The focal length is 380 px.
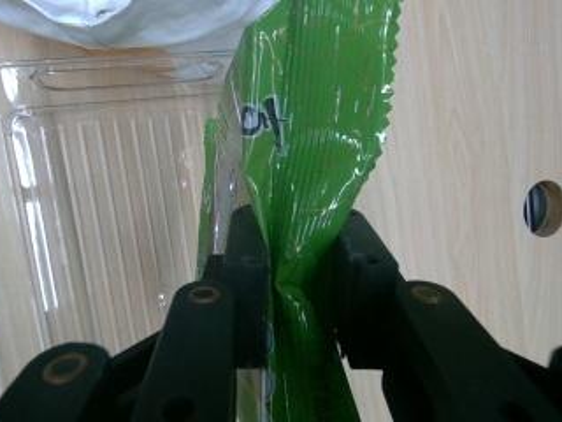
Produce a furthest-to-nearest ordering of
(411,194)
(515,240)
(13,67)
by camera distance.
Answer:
(515,240) → (411,194) → (13,67)

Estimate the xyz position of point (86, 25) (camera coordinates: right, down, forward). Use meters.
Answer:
(-0.069, -0.065, 0.130)

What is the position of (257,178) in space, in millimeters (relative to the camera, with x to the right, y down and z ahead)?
(-5, -7, 83)

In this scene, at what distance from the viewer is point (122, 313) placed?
237 millimetres

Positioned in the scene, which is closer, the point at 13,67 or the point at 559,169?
the point at 13,67

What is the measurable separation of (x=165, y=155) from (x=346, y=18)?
0.183 meters

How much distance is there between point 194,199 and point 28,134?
103 mm

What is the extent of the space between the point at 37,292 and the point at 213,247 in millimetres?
136

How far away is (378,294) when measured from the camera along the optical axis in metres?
0.077

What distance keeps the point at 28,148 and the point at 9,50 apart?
5.6 centimetres

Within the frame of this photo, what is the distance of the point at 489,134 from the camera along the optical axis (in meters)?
0.319

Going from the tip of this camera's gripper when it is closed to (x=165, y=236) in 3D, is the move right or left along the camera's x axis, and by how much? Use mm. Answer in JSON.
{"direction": "left", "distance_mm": 77}

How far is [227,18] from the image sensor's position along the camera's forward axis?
0.166 metres

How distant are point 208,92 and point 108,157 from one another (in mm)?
75

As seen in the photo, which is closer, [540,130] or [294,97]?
[294,97]

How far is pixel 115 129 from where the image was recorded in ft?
0.752

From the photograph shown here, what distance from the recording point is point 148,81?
0.234 m

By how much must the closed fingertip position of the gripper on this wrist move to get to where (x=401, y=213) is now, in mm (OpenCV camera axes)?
(89, -4, 184)

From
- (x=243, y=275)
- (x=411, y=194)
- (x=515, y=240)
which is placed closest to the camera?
(x=243, y=275)

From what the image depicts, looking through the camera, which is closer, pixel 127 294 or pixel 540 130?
pixel 127 294

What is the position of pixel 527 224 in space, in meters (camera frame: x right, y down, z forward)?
(0.212, 0.011, 0.339)

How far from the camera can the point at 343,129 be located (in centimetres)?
8.2

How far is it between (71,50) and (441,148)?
0.881ft

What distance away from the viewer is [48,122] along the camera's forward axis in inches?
8.56

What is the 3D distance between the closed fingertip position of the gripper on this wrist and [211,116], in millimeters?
159

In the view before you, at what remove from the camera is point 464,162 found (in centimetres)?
31.2

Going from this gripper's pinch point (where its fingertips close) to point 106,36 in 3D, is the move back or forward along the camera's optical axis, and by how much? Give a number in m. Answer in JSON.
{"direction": "forward", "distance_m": 0.028}
